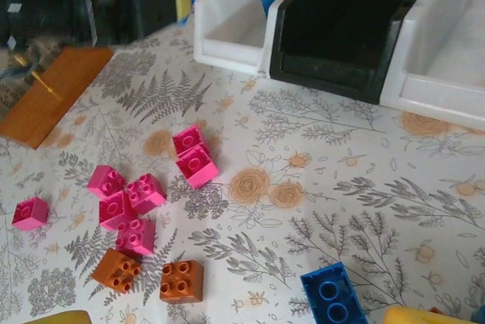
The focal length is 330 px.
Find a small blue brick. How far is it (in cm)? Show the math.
Pixel: (335, 303)
Edges: (313, 312), (356, 296)
Apparent size = √((356 − 313)² + (312 − 296)²) = 46 px
Physical size ≈ 3.1 cm
Depth = focal length × physical size ÷ apparent size = 330 × 3.1 ÷ 46 = 22.2 cm
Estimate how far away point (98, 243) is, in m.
0.361
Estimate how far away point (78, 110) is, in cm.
51.9
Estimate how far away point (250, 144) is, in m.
0.352
